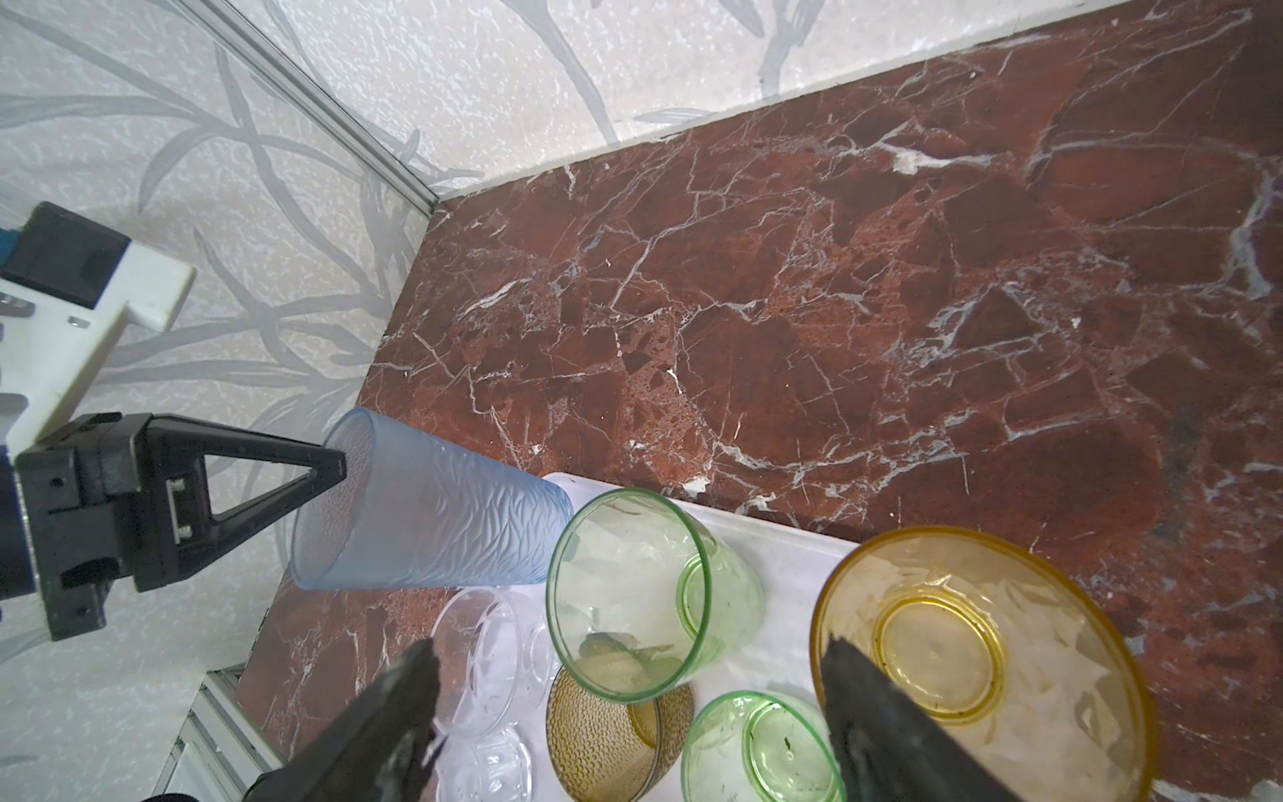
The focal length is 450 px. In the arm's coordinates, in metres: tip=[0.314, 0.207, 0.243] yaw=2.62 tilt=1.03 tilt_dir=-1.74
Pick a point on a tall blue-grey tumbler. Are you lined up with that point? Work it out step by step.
Tall blue-grey tumbler: at (434, 516)
Going straight down, the gripper lands at: (820, 654)
Gap right in the image ≈ -0.145 m
Gap up in the image ≈ 0.057 m
Image right, in the arm's axes = (cos(yaw), sin(yaw)) = (cos(2.62), sin(2.62)) = (-0.867, 0.498)
Image up, in the arm's axes = (-sin(yaw), cos(yaw)) = (-0.498, -0.867)
Move = gap right × image right + gap up × image up = -0.145 × (-0.867, 0.498) + 0.057 × (-0.498, -0.867) = (0.097, -0.122) m
Goal = tip + move = (0.314, 0.207) + (0.097, -0.122) = (0.411, 0.085) m
Length of the move = √(0.097² + (-0.122)²) = 0.156 m
Lined up (within 0.02 m)? 0.156 ≥ 0.02, so no
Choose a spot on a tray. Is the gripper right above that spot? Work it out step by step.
Tray: at (795, 558)
Going straight down, the gripper lands at: (820, 654)
Gap right in the image ≈ -0.005 m
Gap up in the image ≈ 0.053 m
Image right, in the arm's axes = (cos(yaw), sin(yaw)) = (cos(2.62), sin(2.62)) = (-0.867, 0.498)
Image up, in the arm's axes = (-sin(yaw), cos(yaw)) = (-0.498, -0.867)
Move = gap right × image right + gap up × image up = -0.005 × (-0.867, 0.498) + 0.053 × (-0.498, -0.867) = (-0.022, -0.048) m
Goal = tip + move = (0.314, 0.207) + (-0.022, -0.048) = (0.292, 0.159) m
Length of the move = √((-0.022)² + (-0.048)²) = 0.053 m
Lined up (within 0.02 m)? 0.053 ≥ 0.02, so no
